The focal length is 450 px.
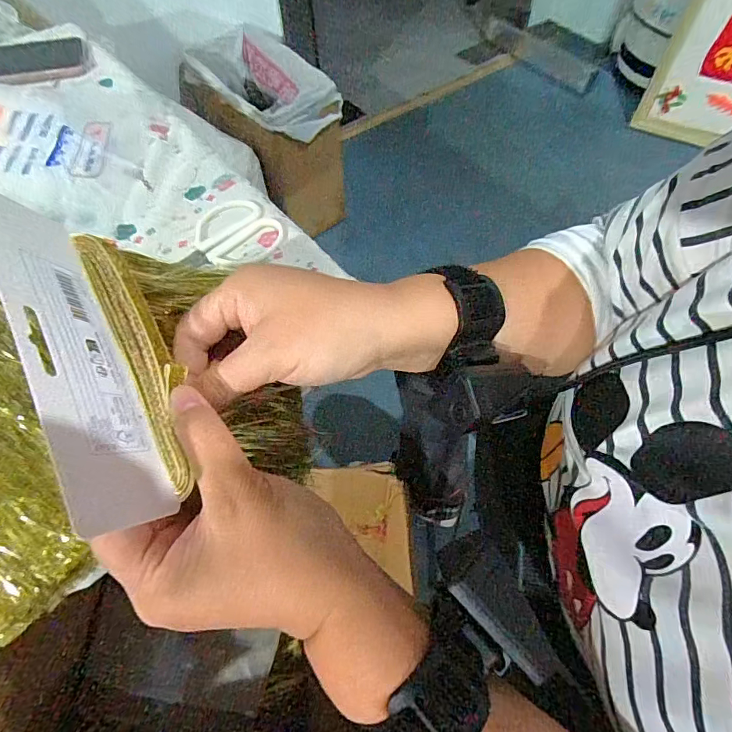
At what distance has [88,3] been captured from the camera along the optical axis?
1155mm

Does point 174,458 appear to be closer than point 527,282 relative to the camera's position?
Yes

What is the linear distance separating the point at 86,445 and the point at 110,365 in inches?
1.92

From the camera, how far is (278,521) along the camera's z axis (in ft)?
0.639

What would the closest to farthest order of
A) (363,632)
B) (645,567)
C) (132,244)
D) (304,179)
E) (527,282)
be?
(363,632)
(645,567)
(527,282)
(132,244)
(304,179)

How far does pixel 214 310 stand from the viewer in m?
0.236

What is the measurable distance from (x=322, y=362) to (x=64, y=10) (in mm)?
1511

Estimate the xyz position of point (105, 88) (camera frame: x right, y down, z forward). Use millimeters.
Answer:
(-308, -329, 541)

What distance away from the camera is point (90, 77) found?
1.853ft

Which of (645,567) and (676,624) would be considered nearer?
(676,624)

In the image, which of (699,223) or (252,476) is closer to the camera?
(252,476)

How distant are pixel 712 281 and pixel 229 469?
238 mm

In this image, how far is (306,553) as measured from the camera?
0.637 feet

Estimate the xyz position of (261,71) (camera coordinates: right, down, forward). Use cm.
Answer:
(-30.5, -86.7, 132.3)

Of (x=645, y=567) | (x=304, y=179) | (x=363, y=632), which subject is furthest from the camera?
(x=304, y=179)

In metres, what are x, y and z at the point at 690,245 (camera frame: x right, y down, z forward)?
(0.171, -0.063, 0.229)

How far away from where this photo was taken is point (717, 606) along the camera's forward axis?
0.634 feet

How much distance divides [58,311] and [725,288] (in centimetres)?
29.9

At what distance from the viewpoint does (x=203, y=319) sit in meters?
0.237

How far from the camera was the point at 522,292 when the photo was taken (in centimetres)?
28.9

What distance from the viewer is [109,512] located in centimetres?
17.4

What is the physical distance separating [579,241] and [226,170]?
0.351m

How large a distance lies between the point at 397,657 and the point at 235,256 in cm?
33.6
